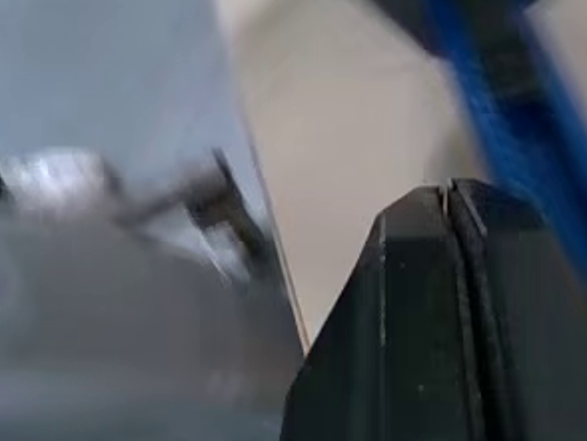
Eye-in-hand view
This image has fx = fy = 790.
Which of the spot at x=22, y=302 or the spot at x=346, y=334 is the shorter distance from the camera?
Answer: spot at x=346, y=334
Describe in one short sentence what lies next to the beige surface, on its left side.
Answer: A blurry grey area with some shiny, metallic-looking things is to the left of the beige surface.
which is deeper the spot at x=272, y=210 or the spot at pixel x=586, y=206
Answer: spot at x=272, y=210
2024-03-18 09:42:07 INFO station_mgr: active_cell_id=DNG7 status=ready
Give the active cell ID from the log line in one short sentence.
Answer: The active cell ID is DNG7.
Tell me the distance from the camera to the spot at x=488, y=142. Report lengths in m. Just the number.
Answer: 0.09
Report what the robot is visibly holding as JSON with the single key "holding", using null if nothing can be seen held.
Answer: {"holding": null}
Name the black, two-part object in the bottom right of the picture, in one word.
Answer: Gripper
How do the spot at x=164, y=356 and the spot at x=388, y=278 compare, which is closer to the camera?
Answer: spot at x=388, y=278
